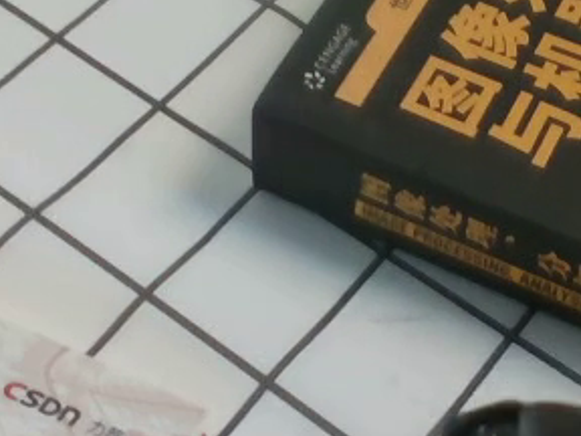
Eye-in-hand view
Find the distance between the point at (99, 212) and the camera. 0.301 m
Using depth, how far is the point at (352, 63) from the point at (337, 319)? 0.060 m
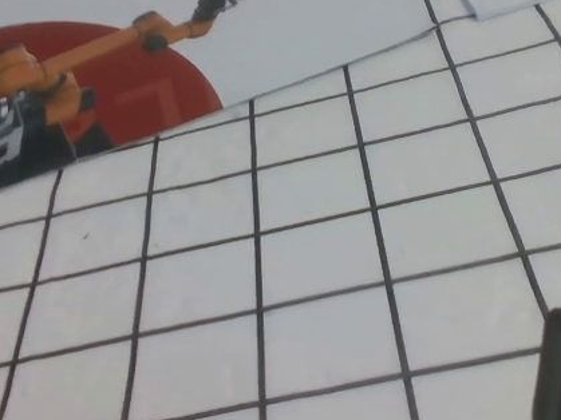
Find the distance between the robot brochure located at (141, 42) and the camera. 0.455 m
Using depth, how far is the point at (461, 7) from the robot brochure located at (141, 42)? 0.176 m
